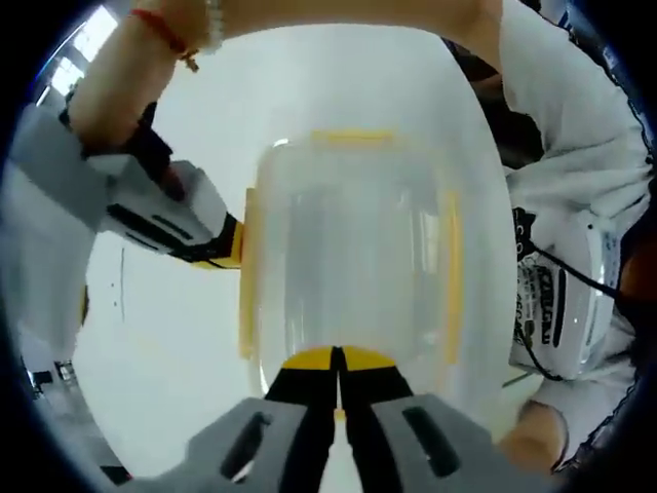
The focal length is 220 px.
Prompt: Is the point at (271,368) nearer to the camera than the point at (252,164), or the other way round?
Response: the point at (271,368)

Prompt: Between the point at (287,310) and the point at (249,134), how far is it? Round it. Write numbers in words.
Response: twenty-two centimetres

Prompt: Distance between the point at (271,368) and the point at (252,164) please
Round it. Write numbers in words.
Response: twenty-three centimetres

